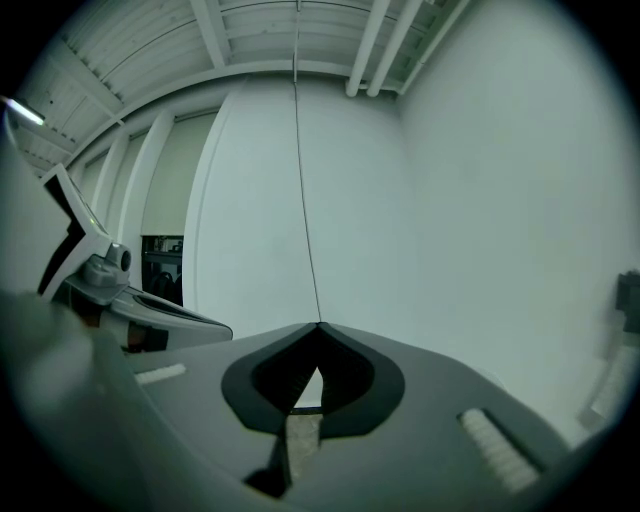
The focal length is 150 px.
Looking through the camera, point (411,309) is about 90.0 cm away.
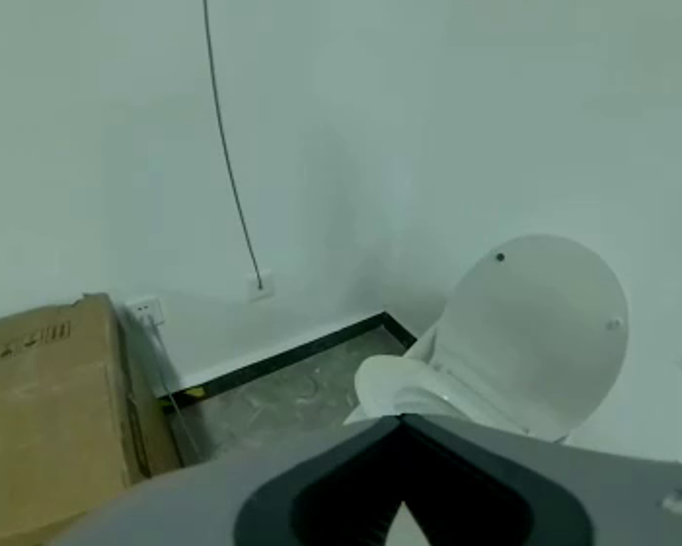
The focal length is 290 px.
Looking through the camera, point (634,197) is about 46.8 cm away.
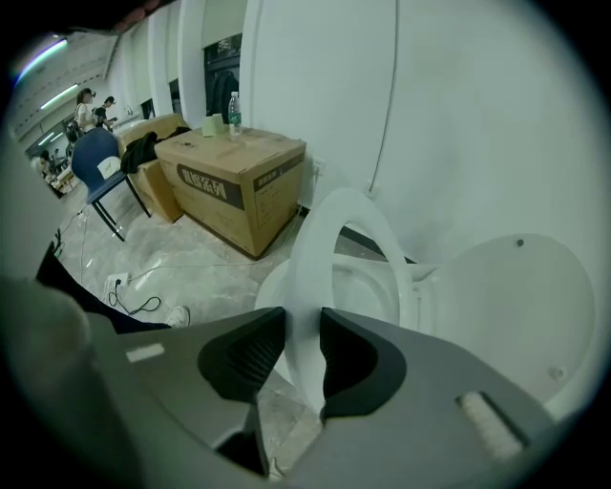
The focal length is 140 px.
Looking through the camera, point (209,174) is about 42.5 cm away.
